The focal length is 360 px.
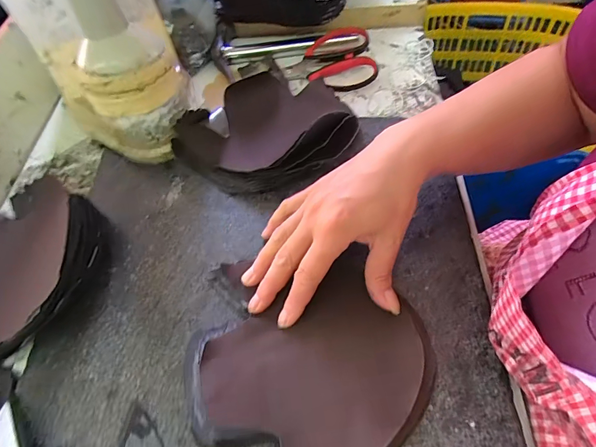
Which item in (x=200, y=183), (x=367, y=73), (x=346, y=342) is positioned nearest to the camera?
(x=346, y=342)

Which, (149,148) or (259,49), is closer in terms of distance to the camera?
(149,148)

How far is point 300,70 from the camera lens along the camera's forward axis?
19.69 inches

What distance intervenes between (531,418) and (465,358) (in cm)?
5.9

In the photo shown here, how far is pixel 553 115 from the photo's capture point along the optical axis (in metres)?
0.295

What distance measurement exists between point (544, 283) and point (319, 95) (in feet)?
1.070

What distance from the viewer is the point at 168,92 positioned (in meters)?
0.385

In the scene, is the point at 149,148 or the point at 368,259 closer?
the point at 368,259

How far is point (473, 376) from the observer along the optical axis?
0.913 ft

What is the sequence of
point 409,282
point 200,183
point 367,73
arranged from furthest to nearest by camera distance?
1. point 367,73
2. point 200,183
3. point 409,282

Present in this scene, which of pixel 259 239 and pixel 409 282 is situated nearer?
pixel 409 282

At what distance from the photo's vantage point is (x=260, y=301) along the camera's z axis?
30.0 centimetres

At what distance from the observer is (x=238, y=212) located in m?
0.379

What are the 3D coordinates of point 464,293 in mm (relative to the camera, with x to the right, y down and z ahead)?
(145, 61, 313)

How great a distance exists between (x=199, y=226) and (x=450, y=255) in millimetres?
246

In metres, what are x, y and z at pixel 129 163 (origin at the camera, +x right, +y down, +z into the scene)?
(-0.196, -0.070, 0.423)

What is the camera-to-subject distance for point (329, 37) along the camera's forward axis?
1.677ft

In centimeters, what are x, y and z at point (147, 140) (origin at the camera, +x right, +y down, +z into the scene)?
(-16.5, -9.1, 39.6)

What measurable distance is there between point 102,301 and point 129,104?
0.641 feet

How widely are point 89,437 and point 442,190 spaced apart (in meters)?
0.375

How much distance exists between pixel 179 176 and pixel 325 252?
0.219m

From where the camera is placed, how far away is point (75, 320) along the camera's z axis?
12.92 inches

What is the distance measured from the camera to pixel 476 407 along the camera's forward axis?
268 millimetres
